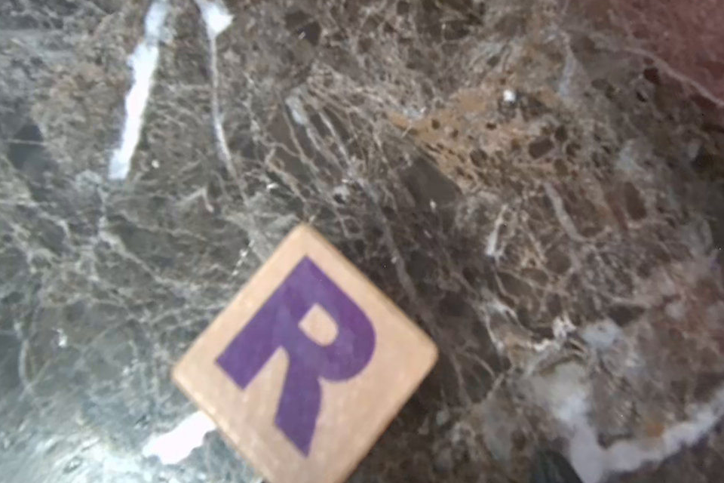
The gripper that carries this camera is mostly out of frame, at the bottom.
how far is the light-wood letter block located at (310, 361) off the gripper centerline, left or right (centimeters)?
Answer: left by 1.6
